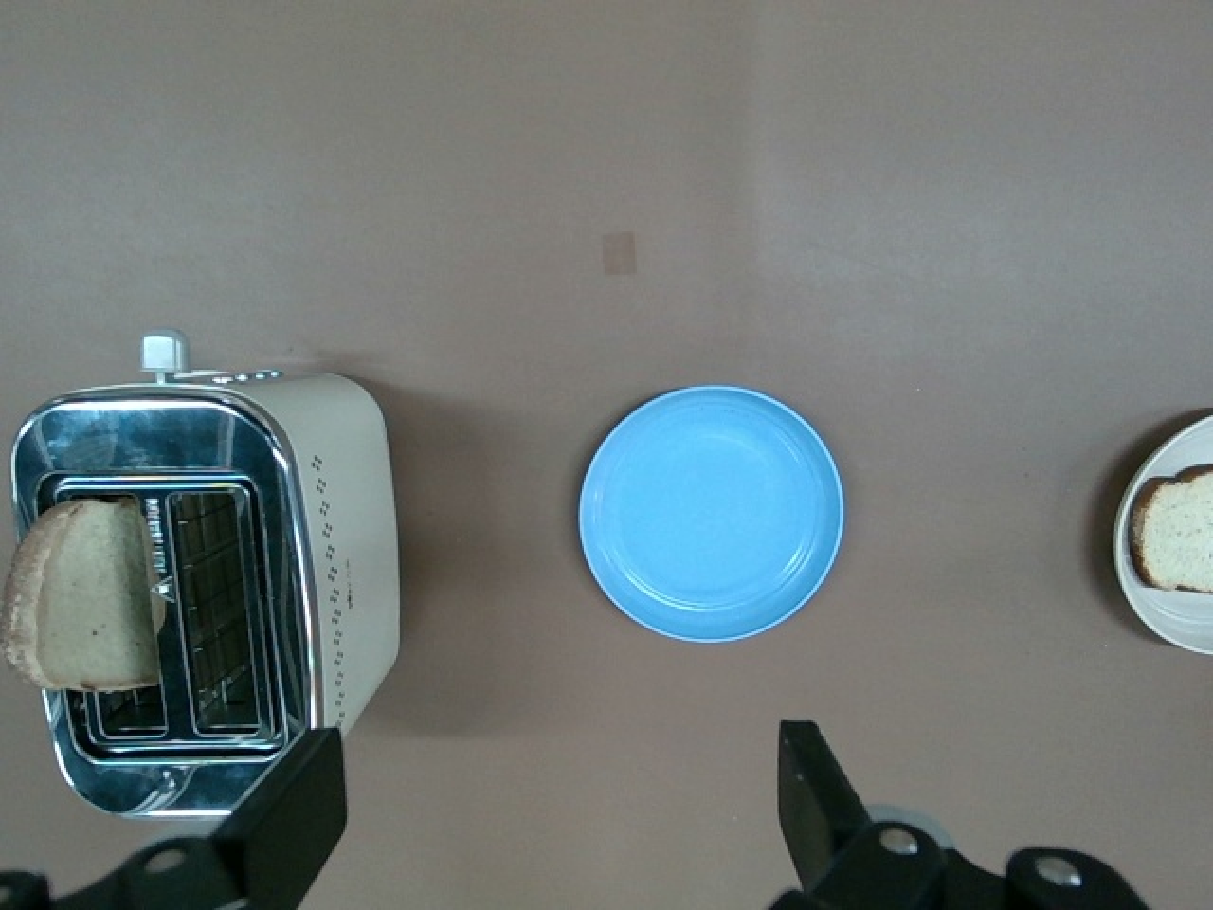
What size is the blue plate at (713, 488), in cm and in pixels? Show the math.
Actual size ≈ 19.9 cm
Edge pixels: (580, 514), (842, 514)
Size in the image = 842 - 580 = 262 px
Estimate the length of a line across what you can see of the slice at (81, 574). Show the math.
Actual size ≈ 9.6 cm
Edge pixels: (81, 499), (81, 689)
Size in the image = 689 - 499 = 190 px
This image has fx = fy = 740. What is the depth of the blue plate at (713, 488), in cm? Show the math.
Depth = focal length * actual size / size in the image = 740 * 19.9 / 262 = 56.2 cm
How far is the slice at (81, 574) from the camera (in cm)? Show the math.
Depth = focal length * actual size / size in the image = 740 * 9.6 / 190 = 37.4 cm
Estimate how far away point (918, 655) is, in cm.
59.6
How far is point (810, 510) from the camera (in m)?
0.56
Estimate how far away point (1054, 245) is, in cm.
53.9
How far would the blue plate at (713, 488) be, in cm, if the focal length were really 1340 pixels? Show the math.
Depth = focal length * actual size / size in the image = 1340 * 19.9 / 262 = 101.8 cm
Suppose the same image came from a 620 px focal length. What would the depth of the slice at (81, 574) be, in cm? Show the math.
Depth = focal length * actual size / size in the image = 620 * 9.6 / 190 = 31.3 cm
